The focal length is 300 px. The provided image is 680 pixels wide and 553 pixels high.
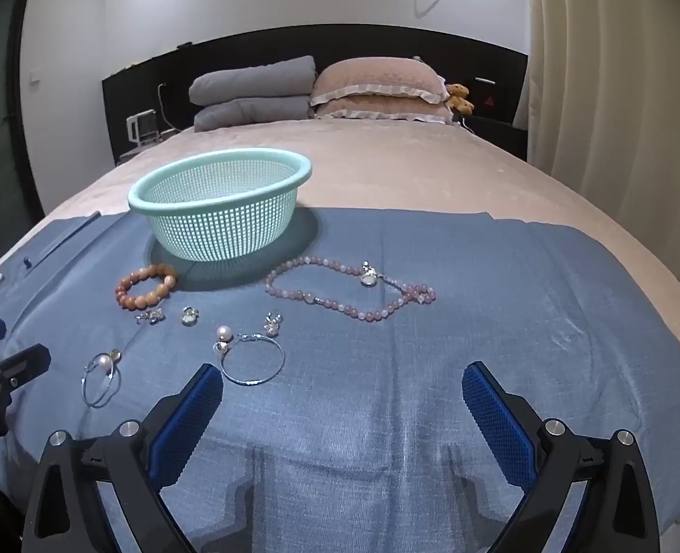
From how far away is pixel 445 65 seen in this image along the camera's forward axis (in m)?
1.38

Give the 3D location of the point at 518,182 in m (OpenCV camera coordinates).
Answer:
(0.385, -0.204, 0.532)

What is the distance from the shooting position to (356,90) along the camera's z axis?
1.21m

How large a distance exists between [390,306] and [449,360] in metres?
0.07

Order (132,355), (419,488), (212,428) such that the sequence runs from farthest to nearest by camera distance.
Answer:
(132,355), (212,428), (419,488)

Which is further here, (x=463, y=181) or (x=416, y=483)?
(x=463, y=181)

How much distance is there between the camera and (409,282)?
0.26m

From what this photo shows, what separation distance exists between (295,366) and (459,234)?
0.24 meters

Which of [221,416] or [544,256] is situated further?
[544,256]

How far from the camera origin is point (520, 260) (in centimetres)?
27.8

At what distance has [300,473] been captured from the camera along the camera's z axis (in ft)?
0.43

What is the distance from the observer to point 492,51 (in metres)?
1.29

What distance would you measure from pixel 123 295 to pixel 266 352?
0.17m

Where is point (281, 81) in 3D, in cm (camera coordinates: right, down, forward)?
(-27.2, -92.0, 115.9)

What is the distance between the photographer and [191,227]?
233 millimetres

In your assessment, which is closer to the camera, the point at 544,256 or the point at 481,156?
the point at 544,256

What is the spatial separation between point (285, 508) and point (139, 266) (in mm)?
286

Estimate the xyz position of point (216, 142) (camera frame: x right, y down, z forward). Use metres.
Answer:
(-0.424, -0.463, 0.885)

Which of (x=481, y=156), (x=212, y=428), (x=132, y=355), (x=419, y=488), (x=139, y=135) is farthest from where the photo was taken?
(x=139, y=135)

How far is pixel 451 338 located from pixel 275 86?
1.41 m

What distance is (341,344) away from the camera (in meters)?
0.20

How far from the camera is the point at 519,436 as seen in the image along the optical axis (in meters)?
0.06

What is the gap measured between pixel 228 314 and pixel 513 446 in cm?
21.5
